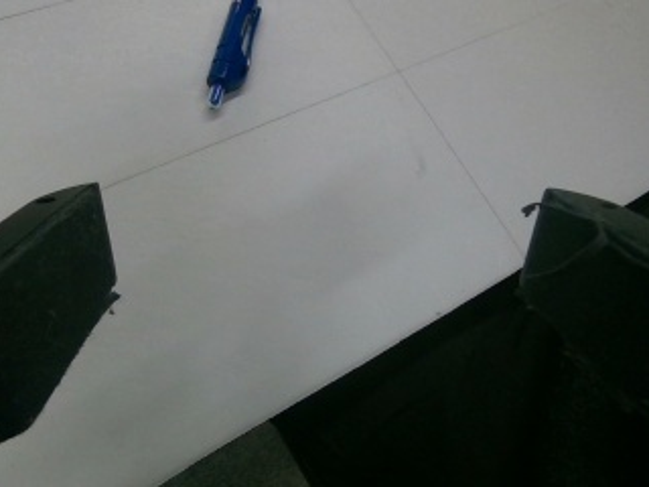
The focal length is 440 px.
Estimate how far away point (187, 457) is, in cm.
14.8
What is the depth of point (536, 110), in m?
0.219
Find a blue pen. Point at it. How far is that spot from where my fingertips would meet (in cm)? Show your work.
Where the fingertips would meet: at (307, 224), depth ≈ 10.8 cm
Blue pen: at (232, 57), depth ≈ 19.0 cm
Ahead = object depth − fingertip depth = 19.0 − 10.8 = 8.2 cm
Right of the fingertips ≈ -2.9 cm
Down from the fingertips ≈ -7.6 cm
Total distance = √(ahead² + right² + down²) = √(8.2² + (-2.9)² + (-7.6)²) = 11.6 cm
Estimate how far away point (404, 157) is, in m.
0.199
